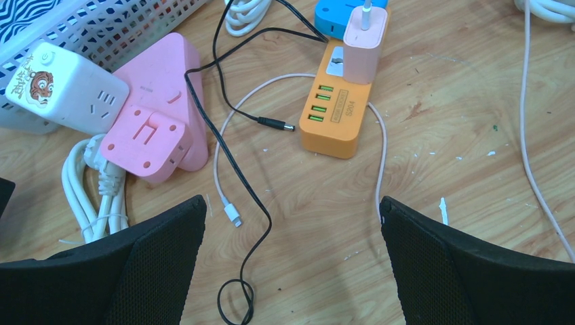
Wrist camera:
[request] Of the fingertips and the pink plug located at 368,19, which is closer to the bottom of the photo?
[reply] the fingertips
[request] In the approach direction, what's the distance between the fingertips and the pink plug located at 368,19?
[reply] 13.6 centimetres
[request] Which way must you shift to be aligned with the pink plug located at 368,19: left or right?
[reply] right
